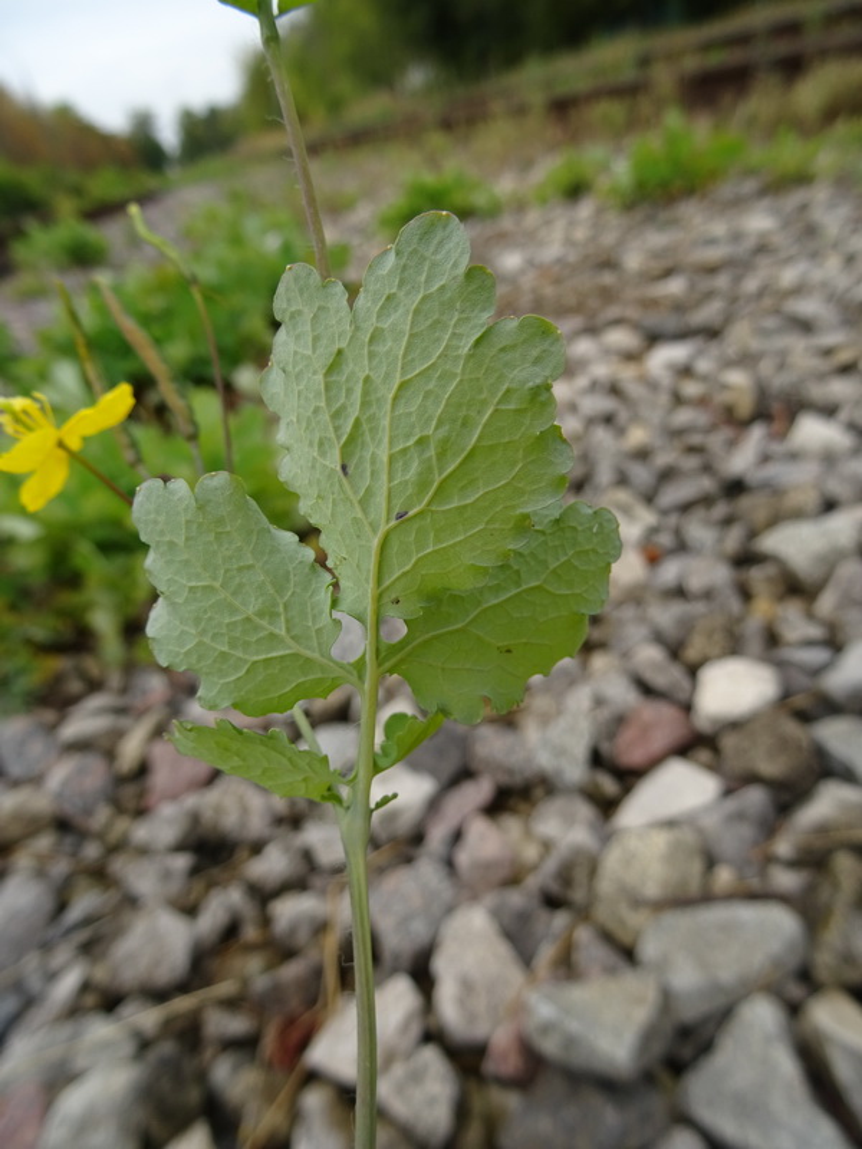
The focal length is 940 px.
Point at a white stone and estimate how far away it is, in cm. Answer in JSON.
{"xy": [473, 977], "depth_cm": 25.4}
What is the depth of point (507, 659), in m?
0.16
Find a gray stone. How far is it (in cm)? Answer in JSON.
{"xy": [720, 952], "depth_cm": 24.1}
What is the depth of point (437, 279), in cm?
13.6
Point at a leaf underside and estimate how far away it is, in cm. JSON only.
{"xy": [390, 501], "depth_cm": 14.9}
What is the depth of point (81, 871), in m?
0.32
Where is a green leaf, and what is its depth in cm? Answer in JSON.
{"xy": [415, 420], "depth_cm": 14.4}
